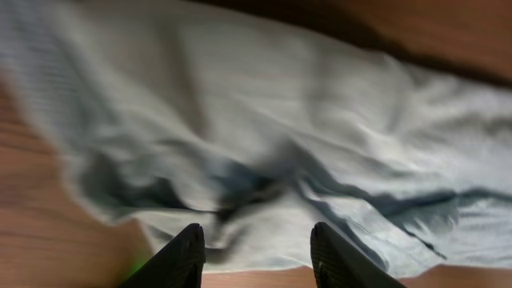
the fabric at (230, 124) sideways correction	0.013 m to the left
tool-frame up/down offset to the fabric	0.023 m up
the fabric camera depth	0.131 m
